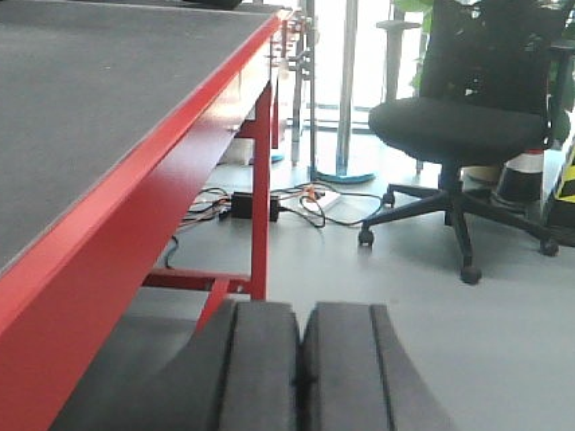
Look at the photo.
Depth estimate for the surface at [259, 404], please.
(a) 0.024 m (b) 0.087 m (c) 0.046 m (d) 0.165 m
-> b
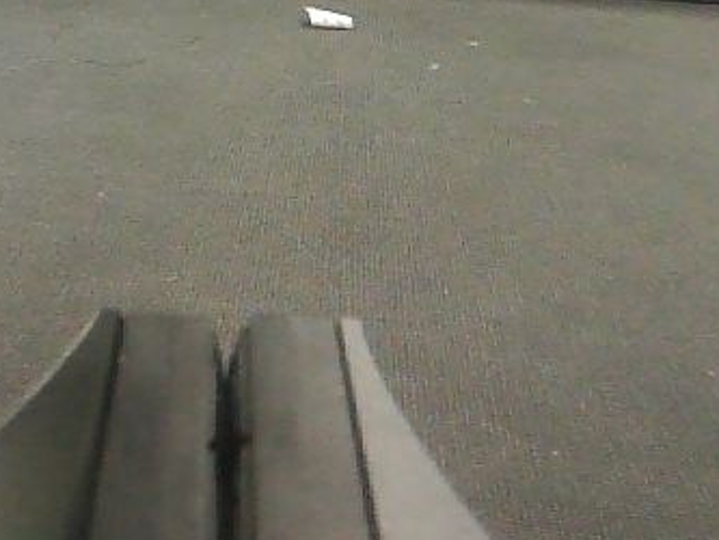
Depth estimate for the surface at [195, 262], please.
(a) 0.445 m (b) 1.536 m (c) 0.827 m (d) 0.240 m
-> a
